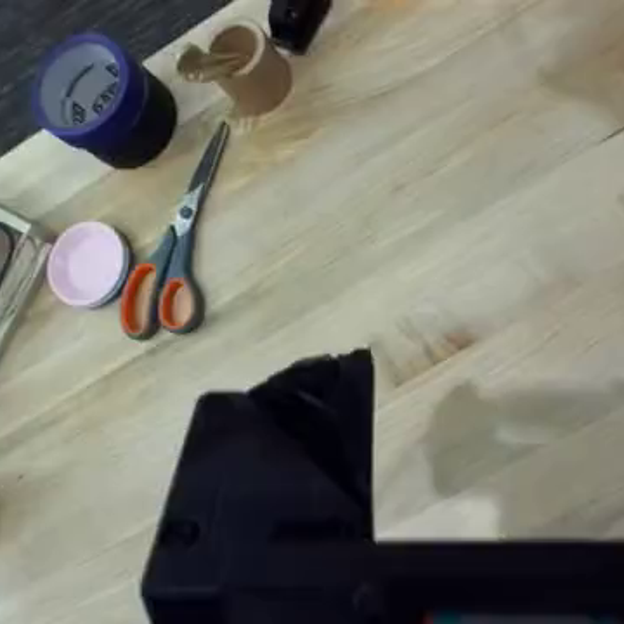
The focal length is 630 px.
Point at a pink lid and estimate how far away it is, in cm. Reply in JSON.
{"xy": [89, 266], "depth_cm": 57.8}
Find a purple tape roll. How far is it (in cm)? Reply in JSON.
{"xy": [103, 94], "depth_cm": 56.2}
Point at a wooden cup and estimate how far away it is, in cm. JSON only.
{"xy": [241, 71], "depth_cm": 51.9}
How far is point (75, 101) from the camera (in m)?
0.558
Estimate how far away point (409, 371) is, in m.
0.494
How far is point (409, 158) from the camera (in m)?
0.529
